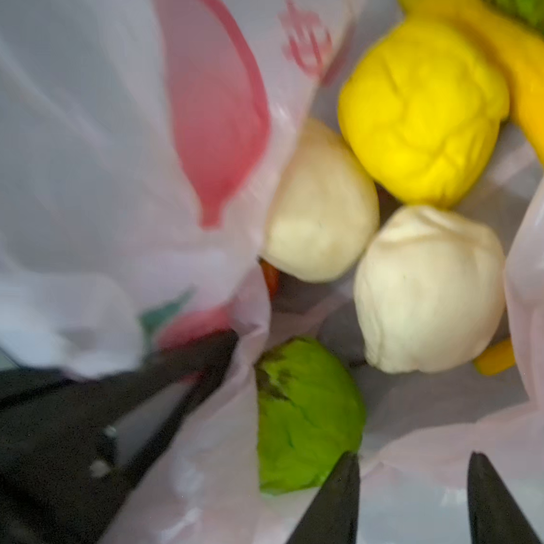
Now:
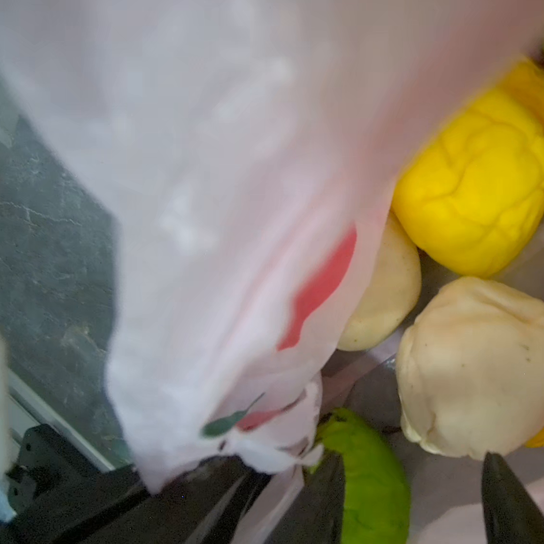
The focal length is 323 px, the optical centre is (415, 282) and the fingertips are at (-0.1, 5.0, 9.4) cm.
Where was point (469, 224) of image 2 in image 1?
[417, 150]
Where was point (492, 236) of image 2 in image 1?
[440, 163]
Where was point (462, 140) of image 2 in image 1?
[407, 69]
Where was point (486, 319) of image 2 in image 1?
[431, 239]
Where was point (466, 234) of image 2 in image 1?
[415, 161]
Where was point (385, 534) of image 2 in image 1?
[333, 438]
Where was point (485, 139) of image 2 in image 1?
[428, 67]
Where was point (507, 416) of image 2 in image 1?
[452, 333]
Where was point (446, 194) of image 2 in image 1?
[394, 121]
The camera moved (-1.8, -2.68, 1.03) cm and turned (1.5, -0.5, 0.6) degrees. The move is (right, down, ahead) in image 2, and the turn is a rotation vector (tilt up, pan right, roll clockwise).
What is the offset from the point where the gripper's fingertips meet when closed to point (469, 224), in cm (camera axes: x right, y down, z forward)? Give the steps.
In image 1: (417, 150)
Lens distortion: small, but non-square pixels can throw off triangulation
Estimated depth: about 11.9 cm
Right of the camera = (x - centre x) * depth / focal length = (469 - 415) * 11.9 / 323 = 2.0 cm
Down from the camera = (y - centre y) * depth / focal length = (224 - 282) * 11.9 / 323 = -2.1 cm
Offset = (right, down, depth) - fingertips = (2.0, -2.1, 11.9) - (-0.1, 5.0, 9.4) = (2.1, -7.1, 2.5) cm
Between the fingers? no
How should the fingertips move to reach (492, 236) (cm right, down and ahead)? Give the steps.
In image 1: (440, 163)
Lens distortion: small
With the camera's turn undone = (440, 163) rotated by (-1.5, 0.5, -0.6) degrees = (441, 172)
Disparity in y = 172 - 236 = -64 px
Pixels from centre = 172 - 282 = -110 px
Depth = (focal length * move down - pixels from centre * move ahead) / disparity = (323 * (-2.68) - (-110) * 1.03) / (-64) = (-865.64 - (-113.3)) / (-64) = -752.34 / (-64) = 11.8 cm
Right of the camera = (x - centre x) * depth / focal length = (492 - 415) * 11.8 / 323 = 2.8 cm
Down from the camera = (y - centre y) * depth / focal length = (236 - 282) * 11.8 / 323 = -1.7 cm
Offset = (right, down, depth) - fingertips = (2.8, -1.7, 11.8) - (-0.1, 5.0, 9.4) = (2.9, -6.7, 2.4) cm
Between the fingers? no
